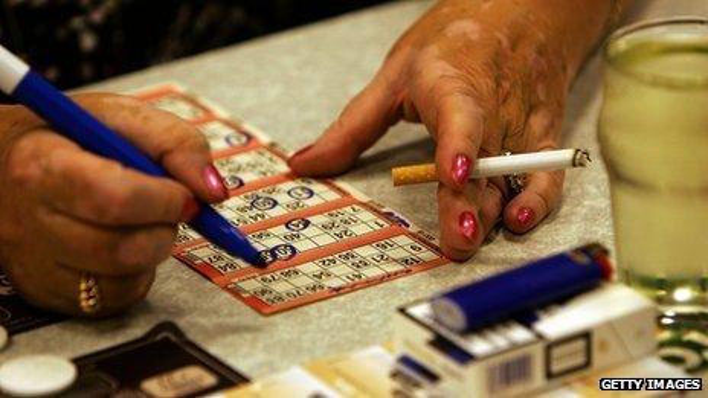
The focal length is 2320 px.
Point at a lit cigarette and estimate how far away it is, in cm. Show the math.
Position in the image: (499, 165)
Edge pixels: (391, 176), (589, 156)
Apparent span = √((589 − 391)² + (176 − 156)²) = 199 px
True span ≈ 8.2 cm
Depth = focal length × true span / apparent span = 2320 × 8.2 / 199 = 95.6 cm
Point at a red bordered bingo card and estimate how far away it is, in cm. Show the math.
Position in the image: (290, 221)
Edge pixels: (135, 93), (388, 279)
Apparent span = √((388 − 135)² + (279 − 93)²) = 314 px
True span ≈ 13.3 cm
Depth = focal length × true span / apparent span = 2320 × 13.3 / 314 = 98.3 cm
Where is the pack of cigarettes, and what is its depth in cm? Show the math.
Position in the image: (524, 343)
Edge pixels: (399, 365), (655, 325)
Apparent span = √((655 − 399)² + (365 − 325)²) = 259 px
True span ≈ 9.1 cm
Depth = focal length × true span / apparent span = 2320 × 9.1 / 259 = 81.5 cm
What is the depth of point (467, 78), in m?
1.03
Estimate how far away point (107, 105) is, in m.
0.92
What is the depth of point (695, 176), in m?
0.88
